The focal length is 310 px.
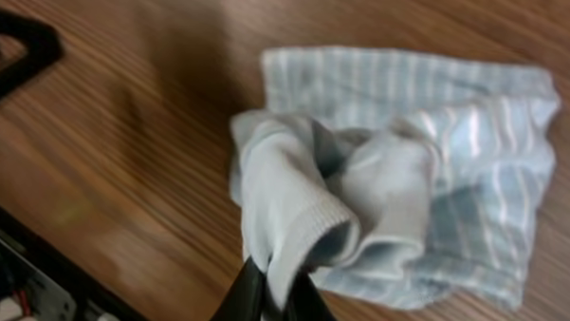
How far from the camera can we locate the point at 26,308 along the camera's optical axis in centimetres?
30.6

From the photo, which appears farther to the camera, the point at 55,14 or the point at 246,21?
the point at 55,14

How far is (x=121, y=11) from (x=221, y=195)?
15.0cm

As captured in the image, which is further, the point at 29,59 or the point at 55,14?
the point at 55,14

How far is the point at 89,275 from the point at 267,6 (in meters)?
0.31

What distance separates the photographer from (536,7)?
14.7 cm

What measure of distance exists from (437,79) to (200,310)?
0.26 m

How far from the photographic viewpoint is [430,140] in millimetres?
146

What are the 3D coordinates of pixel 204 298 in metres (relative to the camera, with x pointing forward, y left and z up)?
(0.268, 0.071, -0.121)

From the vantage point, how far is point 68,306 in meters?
0.29

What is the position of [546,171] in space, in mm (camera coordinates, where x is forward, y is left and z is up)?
(159, -134, -6)

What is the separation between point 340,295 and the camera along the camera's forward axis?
22.4 centimetres

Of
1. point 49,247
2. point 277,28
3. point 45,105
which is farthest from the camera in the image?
point 49,247

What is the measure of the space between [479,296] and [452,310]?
0.02 metres

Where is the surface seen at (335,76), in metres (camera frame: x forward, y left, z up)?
(0.177, -0.029, 0.048)

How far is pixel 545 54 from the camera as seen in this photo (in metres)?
0.15

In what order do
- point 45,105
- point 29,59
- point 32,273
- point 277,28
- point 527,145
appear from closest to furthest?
point 29,59
point 527,145
point 277,28
point 45,105
point 32,273

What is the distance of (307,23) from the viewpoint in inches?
7.07

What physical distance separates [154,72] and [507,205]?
23.5 cm

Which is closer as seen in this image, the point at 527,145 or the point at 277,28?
the point at 527,145

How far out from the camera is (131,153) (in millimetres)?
248

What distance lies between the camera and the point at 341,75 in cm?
17.6

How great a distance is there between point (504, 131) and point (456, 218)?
49 millimetres
